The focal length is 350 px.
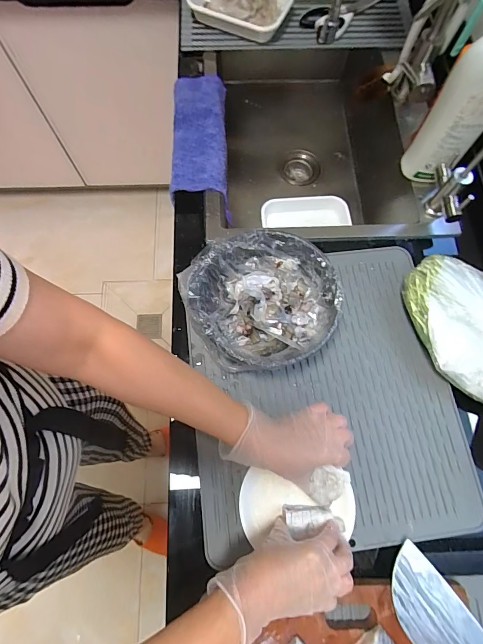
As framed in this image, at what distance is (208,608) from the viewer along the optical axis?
13.09 inches

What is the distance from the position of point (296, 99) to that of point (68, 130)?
80.1 centimetres

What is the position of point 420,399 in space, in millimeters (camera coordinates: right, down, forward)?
(273, 118, 528)

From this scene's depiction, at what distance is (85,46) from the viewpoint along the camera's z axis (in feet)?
3.12

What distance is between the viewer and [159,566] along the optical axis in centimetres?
118.5

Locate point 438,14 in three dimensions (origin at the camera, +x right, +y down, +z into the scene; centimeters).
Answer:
(32.6, -50.9, 57.3)

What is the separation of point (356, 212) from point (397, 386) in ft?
1.91

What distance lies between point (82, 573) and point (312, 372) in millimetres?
1286

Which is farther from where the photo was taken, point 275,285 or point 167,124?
point 167,124

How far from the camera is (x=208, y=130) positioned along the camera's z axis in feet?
2.24

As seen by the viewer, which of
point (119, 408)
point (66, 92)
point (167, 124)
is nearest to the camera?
point (119, 408)

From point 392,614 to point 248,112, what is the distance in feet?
3.67

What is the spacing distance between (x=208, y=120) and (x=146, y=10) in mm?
449

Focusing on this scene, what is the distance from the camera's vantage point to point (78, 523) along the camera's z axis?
44.5cm

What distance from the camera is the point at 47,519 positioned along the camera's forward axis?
0.39m

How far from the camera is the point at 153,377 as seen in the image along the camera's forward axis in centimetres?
35.0

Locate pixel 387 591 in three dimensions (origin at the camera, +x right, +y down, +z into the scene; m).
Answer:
(0.180, 0.334, 0.428)

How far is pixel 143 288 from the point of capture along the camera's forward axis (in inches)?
55.48

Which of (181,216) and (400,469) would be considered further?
(181,216)

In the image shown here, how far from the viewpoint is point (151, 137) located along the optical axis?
1.32 meters

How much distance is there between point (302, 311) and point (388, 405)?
7.63 inches

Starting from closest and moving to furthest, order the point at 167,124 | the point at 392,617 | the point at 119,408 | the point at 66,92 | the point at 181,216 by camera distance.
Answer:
the point at 392,617 → the point at 119,408 → the point at 66,92 → the point at 167,124 → the point at 181,216

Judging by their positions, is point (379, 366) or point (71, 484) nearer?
point (71, 484)
